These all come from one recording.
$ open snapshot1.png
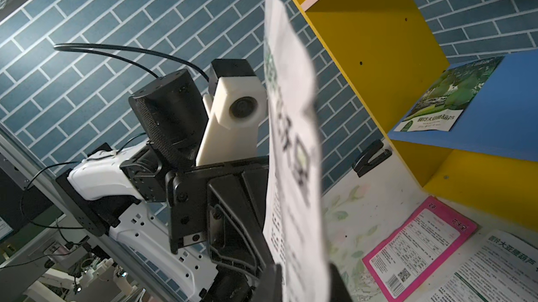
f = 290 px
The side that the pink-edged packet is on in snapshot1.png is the right.
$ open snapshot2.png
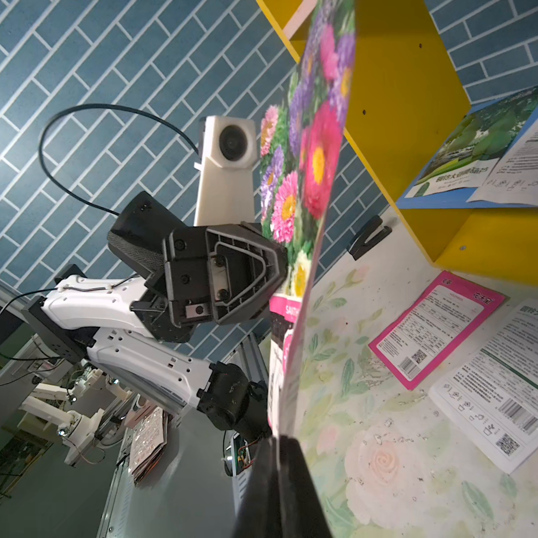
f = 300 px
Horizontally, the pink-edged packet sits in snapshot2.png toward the right.
